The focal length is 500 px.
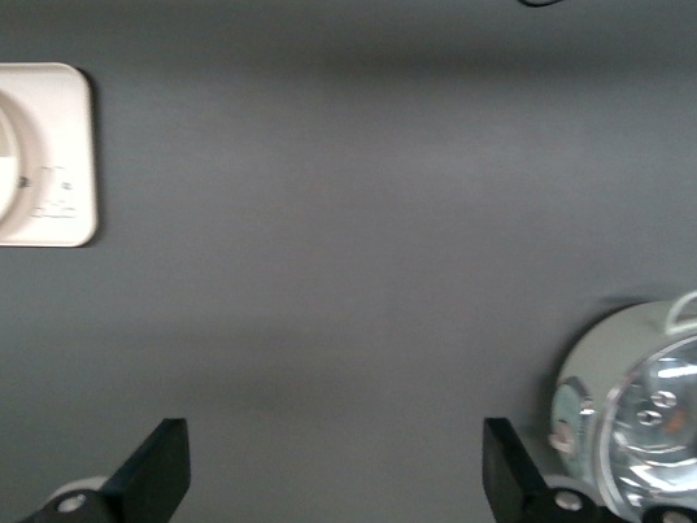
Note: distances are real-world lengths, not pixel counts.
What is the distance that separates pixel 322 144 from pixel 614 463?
46.9cm

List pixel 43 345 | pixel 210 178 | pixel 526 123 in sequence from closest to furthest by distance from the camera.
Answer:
pixel 526 123 < pixel 210 178 < pixel 43 345

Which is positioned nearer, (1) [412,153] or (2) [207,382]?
(1) [412,153]

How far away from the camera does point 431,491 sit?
0.632 m

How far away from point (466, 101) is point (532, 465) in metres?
0.514

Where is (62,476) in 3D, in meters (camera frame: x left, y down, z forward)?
(0.383, 0.289, 0.677)

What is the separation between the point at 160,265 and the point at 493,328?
1.365ft

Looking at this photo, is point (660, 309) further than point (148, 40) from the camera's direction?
No

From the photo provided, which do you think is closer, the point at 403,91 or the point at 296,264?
the point at 403,91

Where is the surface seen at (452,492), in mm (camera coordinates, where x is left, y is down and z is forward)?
(-131, 292, 630)

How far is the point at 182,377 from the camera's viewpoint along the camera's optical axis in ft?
2.112

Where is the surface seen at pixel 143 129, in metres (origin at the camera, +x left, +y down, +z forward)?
(0.248, -0.160, 0.608)

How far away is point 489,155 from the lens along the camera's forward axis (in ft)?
1.883

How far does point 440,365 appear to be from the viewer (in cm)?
61.1

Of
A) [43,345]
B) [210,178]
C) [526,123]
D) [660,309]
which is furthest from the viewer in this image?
[43,345]

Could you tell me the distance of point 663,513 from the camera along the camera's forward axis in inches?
3.95

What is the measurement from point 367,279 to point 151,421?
33.9cm

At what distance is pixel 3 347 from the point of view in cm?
66.2

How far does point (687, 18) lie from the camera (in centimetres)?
53.6

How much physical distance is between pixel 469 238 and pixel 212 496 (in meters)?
0.470

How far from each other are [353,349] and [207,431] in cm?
22.1

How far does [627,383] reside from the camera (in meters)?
0.458

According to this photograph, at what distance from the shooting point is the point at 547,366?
59.9cm
